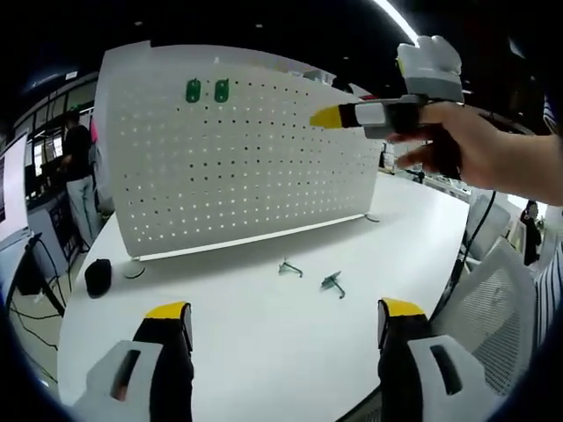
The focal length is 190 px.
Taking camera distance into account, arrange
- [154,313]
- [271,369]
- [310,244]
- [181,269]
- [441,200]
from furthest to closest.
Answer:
[441,200], [310,244], [181,269], [271,369], [154,313]

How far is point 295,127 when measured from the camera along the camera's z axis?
14.16 inches

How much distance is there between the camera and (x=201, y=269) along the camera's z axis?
31.5cm

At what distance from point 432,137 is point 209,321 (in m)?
0.35

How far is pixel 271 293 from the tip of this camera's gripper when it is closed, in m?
0.17

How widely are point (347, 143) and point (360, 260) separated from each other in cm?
29.8

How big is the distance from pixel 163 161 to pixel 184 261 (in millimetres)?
196

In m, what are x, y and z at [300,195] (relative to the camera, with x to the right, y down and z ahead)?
(0.041, -0.049, 0.436)

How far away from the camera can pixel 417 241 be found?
0.45m

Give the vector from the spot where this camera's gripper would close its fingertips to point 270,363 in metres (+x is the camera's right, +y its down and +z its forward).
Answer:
(-0.012, 0.123, 0.045)

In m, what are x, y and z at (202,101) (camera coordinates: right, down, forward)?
(-0.138, -0.197, 0.254)

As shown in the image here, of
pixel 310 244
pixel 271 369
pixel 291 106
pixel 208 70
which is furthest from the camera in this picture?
pixel 310 244

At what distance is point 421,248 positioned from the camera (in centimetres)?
41.5

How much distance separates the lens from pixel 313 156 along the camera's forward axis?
1.350ft

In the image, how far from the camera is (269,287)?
11.60 inches

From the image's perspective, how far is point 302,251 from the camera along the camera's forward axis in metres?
0.40

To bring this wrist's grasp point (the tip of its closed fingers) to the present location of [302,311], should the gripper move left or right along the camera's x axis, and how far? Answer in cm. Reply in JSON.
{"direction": "right", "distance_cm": 3.1}

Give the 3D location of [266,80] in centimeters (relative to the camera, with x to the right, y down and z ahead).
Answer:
(-3.1, -26.2, 28.8)

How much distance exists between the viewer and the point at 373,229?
1.675ft

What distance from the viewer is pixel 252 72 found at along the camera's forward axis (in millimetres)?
269

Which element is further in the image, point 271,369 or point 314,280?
point 314,280

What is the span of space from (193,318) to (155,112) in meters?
0.33

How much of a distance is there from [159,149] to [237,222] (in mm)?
218

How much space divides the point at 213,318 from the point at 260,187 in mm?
262

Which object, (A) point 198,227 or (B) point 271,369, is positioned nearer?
(B) point 271,369

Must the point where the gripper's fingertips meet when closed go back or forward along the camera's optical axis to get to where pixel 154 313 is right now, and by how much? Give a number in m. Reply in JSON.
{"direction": "back", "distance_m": 0.048}

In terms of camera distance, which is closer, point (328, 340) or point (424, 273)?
point (328, 340)
